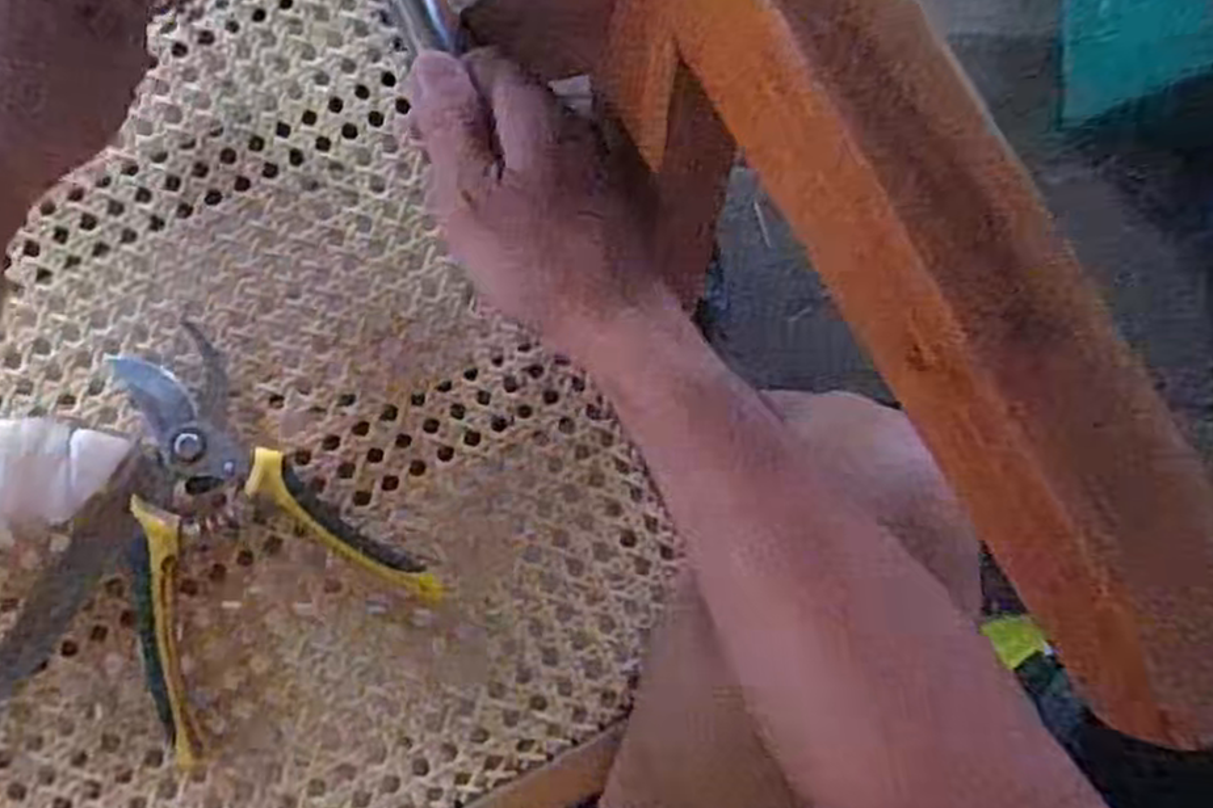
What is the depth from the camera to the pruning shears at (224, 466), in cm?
45.9
